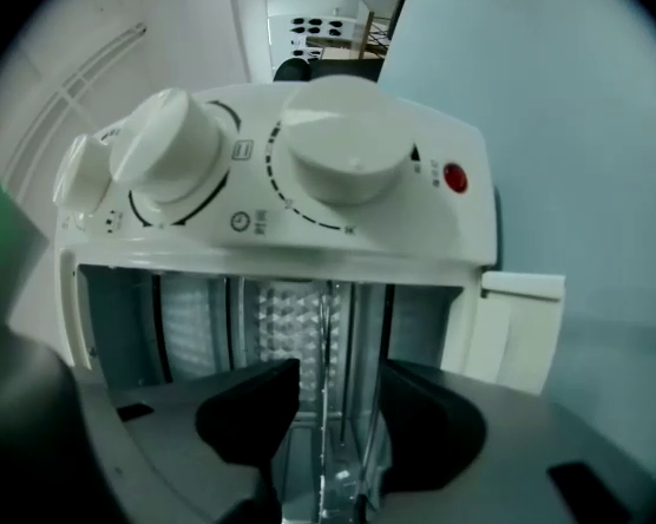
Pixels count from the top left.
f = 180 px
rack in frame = yes
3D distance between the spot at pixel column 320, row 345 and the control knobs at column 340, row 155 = 12.5 in
